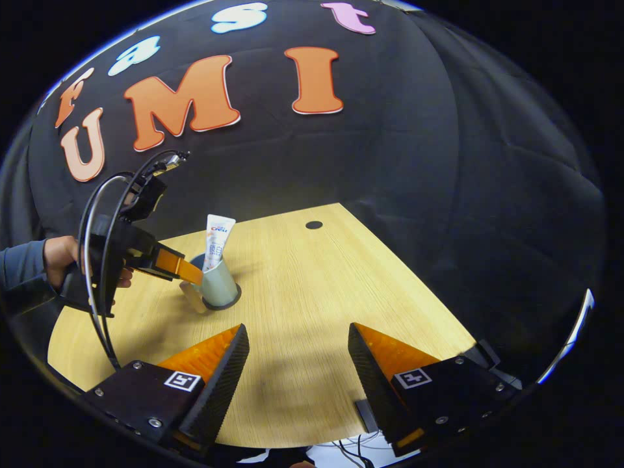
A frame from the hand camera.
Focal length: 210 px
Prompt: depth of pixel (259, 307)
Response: 35cm

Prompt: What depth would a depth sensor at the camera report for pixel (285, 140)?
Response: 54cm

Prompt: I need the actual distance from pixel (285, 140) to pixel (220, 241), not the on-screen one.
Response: 39cm

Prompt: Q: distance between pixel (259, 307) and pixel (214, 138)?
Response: 50cm

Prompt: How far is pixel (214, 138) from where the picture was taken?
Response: 47cm

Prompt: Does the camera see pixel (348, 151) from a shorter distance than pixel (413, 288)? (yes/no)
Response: no

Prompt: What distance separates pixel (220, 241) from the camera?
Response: 33cm

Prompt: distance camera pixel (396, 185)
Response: 67cm

